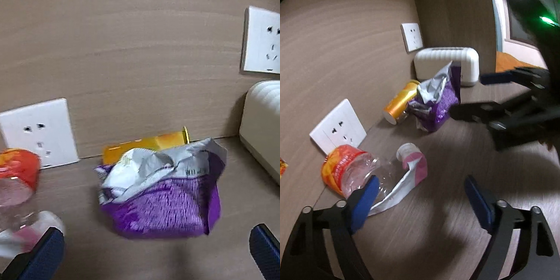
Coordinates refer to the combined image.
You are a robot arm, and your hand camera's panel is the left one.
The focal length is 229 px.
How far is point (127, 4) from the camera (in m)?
0.18
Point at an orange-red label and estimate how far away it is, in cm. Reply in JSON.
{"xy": [21, 166], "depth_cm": 21.3}
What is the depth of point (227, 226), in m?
0.20
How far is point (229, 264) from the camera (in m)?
0.17
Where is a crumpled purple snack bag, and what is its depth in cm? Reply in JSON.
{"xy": [165, 194], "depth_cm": 15.8}
